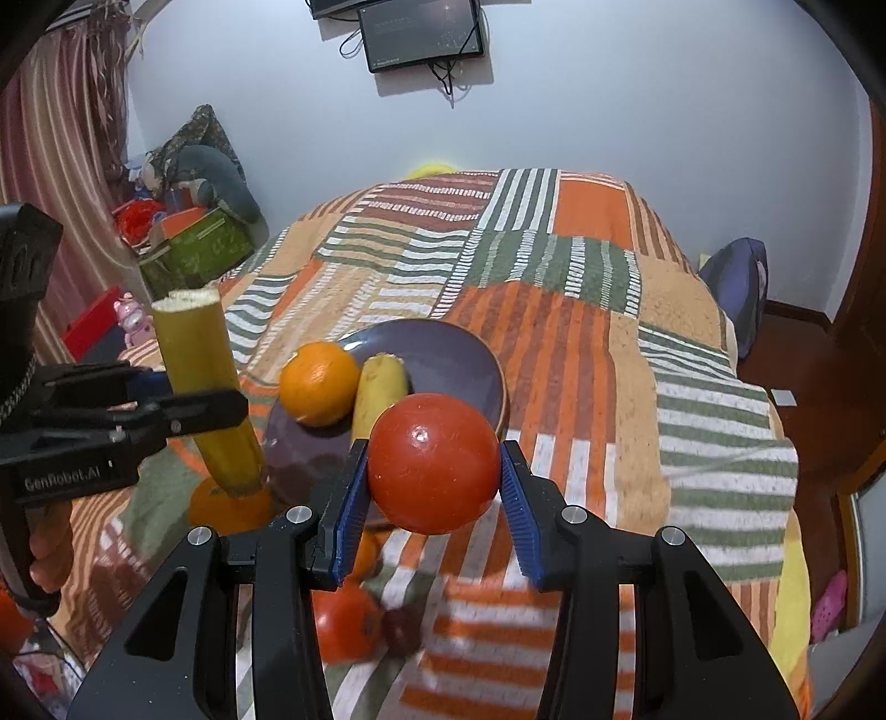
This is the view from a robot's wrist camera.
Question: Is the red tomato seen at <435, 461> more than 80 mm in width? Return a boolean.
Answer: False

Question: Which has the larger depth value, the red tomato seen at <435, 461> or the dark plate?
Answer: The dark plate.

